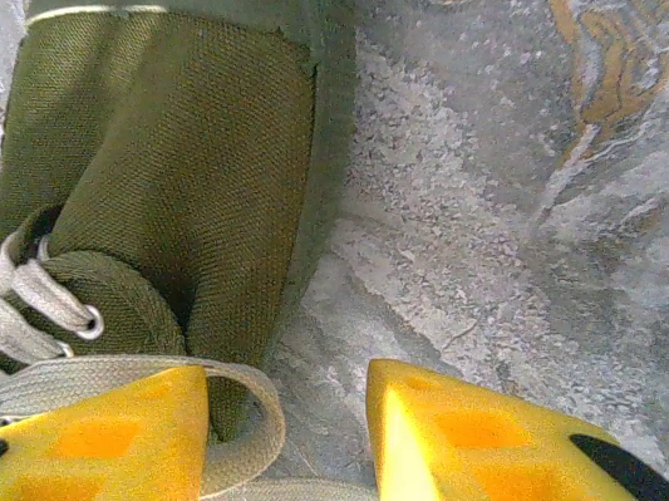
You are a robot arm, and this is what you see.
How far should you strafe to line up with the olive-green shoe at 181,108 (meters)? 0.021 m left
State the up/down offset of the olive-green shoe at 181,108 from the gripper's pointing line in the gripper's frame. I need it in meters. 0.046 m up
